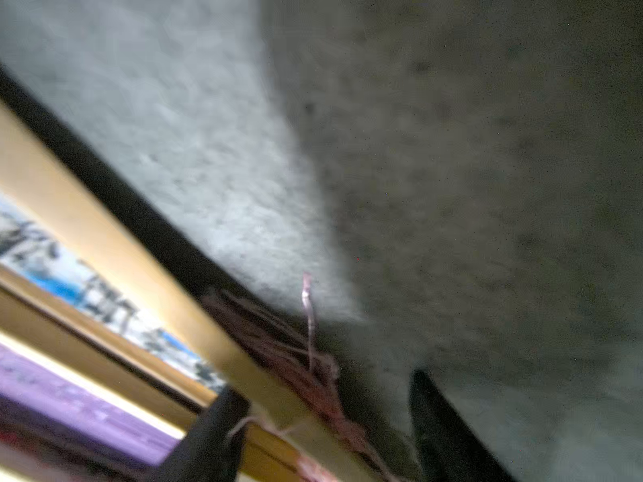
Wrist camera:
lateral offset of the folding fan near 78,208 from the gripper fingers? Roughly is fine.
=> Left 5 cm.
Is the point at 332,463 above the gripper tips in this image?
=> No.
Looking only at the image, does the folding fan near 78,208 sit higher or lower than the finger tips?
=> Higher.
